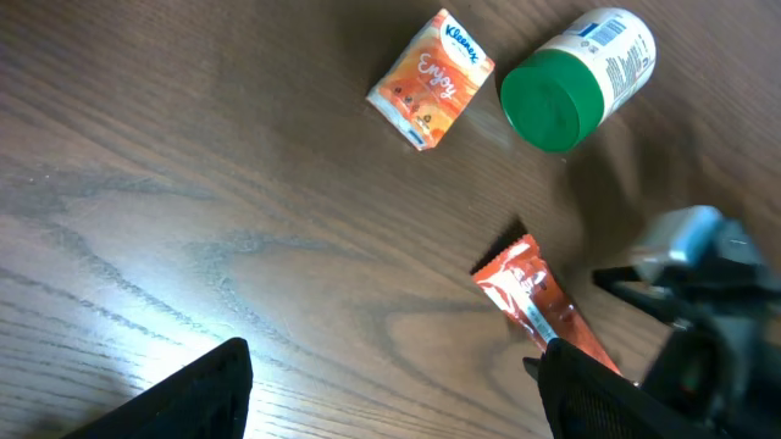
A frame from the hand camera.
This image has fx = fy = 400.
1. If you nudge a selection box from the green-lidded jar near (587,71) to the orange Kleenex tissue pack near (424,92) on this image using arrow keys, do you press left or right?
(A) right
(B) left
B
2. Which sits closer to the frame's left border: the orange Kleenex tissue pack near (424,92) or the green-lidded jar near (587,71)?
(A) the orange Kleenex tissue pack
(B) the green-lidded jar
A
